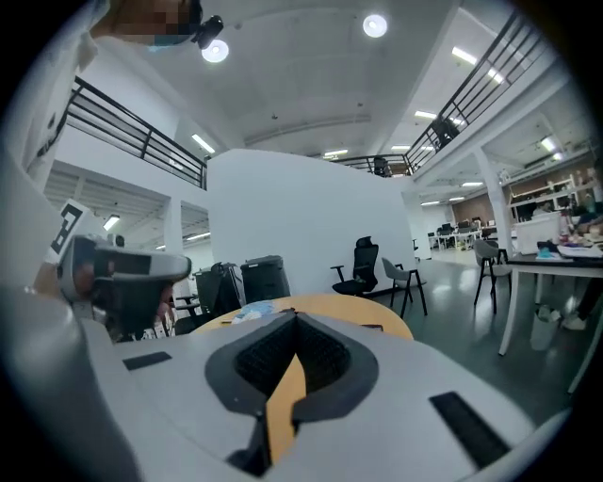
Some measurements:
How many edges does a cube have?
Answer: A cube has 12 edges.
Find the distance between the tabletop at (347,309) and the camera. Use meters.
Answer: 0.67
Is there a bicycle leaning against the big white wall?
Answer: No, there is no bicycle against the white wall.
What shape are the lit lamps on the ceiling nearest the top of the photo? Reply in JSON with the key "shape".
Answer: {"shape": "round"}
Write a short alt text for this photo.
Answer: Fisheye view from a gripper in a bright, open office with chairs, tables and an upper level with railings.
